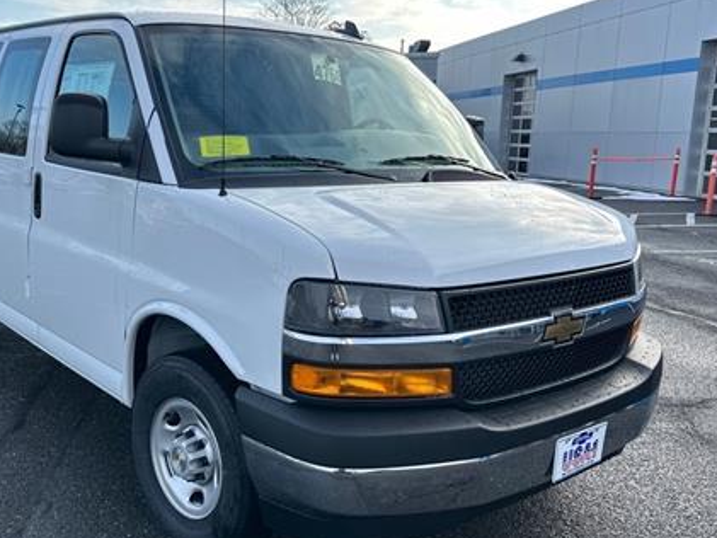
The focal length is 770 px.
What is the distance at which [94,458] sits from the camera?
154 inches

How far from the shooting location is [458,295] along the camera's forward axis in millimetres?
2457

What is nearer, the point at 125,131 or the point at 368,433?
the point at 368,433

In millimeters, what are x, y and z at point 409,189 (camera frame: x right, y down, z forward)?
(208, -324, 3164)

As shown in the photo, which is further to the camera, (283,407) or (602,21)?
(602,21)

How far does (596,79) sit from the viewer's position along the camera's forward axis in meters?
24.5

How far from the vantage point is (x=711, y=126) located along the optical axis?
793 inches

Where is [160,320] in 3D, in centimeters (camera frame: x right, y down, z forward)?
(-82, 21, 313)

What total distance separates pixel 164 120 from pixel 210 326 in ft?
3.02

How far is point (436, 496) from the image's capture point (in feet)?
7.92

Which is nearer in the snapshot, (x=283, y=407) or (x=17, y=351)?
(x=283, y=407)

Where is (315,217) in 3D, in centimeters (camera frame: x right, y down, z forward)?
(-15, -18, 261)

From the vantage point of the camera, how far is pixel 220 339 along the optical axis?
8.74 ft

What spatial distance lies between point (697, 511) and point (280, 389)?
2.30m

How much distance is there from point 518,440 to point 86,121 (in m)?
2.07

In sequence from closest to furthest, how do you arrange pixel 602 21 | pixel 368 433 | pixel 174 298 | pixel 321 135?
pixel 368 433 < pixel 174 298 < pixel 321 135 < pixel 602 21

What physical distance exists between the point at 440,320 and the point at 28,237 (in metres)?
2.58

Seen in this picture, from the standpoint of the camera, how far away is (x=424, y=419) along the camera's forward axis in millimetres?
2419

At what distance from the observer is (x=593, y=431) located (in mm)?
2855

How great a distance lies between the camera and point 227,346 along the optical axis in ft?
8.65

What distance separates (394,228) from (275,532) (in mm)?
1211

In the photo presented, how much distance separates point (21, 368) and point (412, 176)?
3.38 metres

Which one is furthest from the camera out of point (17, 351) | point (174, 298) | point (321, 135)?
point (17, 351)
